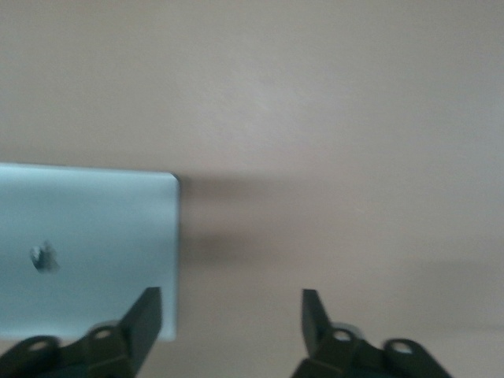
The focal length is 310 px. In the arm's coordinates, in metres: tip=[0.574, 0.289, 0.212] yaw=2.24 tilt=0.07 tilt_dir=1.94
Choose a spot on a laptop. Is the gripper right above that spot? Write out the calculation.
Laptop: pixel (90, 235)
Going straight down, the gripper lands at: (232, 215)
Offset right in the image ≈ -0.167 m
Offset up in the image ≈ -0.017 m
Image right, in the arm's axes = (cos(yaw), sin(yaw)) = (cos(2.24), sin(2.24)) = (-0.620, 0.784)
Image up, in the arm's axes = (-sin(yaw), cos(yaw)) = (-0.784, -0.620)
Move = offset right * image right + offset up * image up = -0.167 * (-0.620, 0.784) + (-0.017) * (-0.784, -0.620) = (0.117, -0.120) m
New position = tip + move = (0.574, 0.289) + (0.117, -0.120) = (0.691, 0.169) m
Distance to move = sqrt(0.117^2 + (-0.120)^2) = 0.168 m
Lined up (within 0.02 m)? 0.168 >= 0.02, so no
